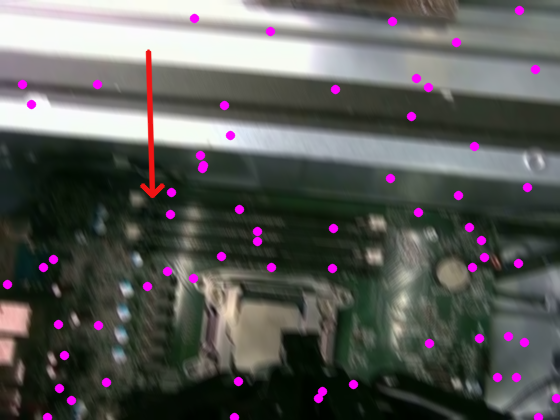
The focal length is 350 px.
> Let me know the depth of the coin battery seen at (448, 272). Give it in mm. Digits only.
218
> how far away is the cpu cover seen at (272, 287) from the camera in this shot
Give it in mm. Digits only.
221
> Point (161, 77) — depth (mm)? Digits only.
79
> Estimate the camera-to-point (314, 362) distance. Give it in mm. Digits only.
122
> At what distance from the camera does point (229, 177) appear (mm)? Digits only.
197
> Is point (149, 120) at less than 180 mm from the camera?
yep
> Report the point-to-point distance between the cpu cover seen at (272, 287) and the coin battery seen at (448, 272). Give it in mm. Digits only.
111
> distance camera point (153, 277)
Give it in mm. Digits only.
225
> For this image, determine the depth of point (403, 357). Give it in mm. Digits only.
222
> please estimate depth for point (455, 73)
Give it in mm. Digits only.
255
